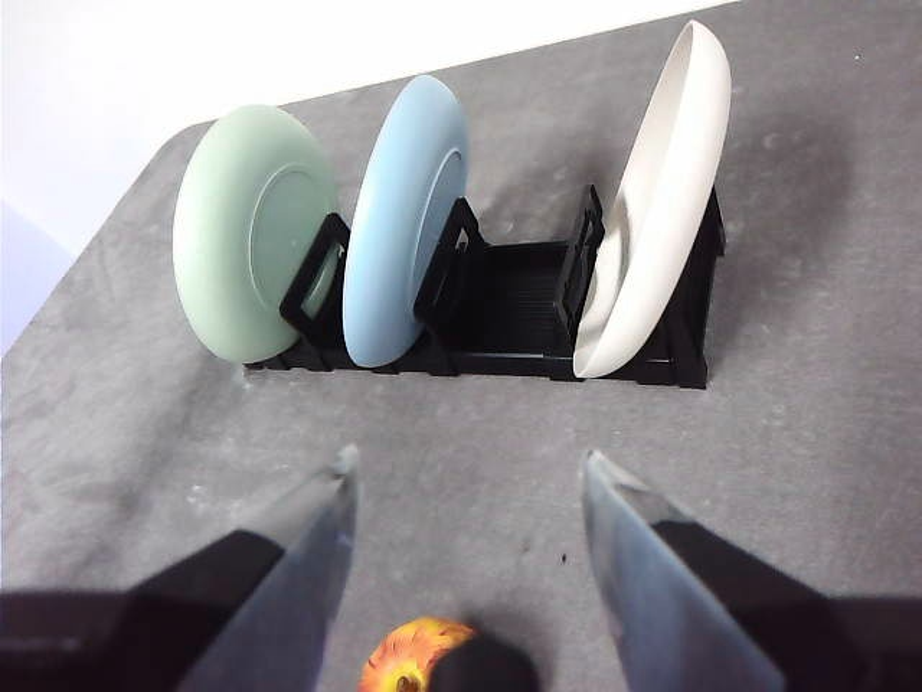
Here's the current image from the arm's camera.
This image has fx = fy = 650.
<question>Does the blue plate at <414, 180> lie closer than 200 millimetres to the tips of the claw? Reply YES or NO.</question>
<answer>NO</answer>
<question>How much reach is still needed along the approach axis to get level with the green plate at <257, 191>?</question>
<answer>~347 millimetres</answer>
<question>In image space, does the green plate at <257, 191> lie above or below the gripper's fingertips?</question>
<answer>above</answer>
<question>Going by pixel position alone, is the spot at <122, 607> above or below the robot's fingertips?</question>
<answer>below</answer>
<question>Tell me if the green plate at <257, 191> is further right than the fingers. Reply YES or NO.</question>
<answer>NO</answer>
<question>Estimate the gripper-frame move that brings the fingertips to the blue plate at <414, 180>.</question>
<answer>32 millimetres to the left; 26 millimetres up; 258 millimetres forward</answer>
